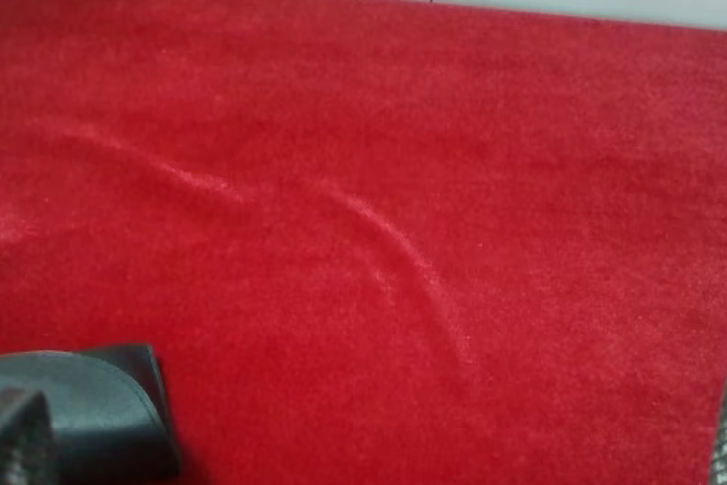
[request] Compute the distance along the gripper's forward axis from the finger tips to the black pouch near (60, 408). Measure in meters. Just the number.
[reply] 0.211
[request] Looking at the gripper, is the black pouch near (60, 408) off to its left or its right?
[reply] left
